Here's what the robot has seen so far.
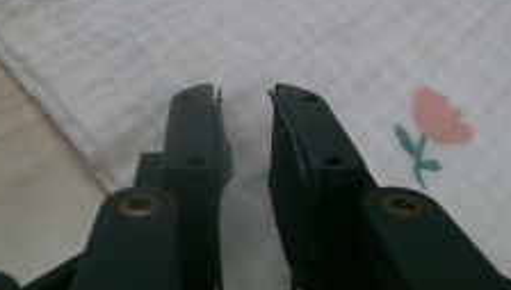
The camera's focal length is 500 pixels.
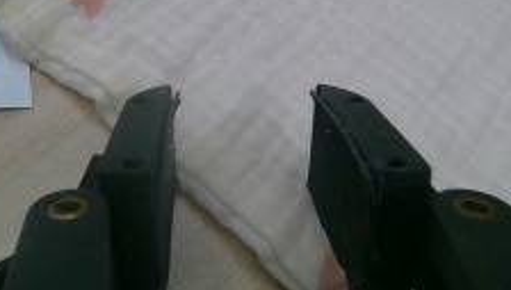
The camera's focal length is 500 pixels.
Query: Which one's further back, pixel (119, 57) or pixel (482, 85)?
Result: Pixel (482, 85)
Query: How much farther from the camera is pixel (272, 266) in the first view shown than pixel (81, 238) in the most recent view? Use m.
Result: 0.034 m
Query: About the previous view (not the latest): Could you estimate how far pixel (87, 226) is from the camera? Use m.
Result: 0.102 m
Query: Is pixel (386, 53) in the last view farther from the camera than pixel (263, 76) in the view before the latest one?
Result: Yes
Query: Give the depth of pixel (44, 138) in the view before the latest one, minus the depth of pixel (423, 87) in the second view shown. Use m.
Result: -0.043 m
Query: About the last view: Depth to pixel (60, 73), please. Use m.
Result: 0.119 m
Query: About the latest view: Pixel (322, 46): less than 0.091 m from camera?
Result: No
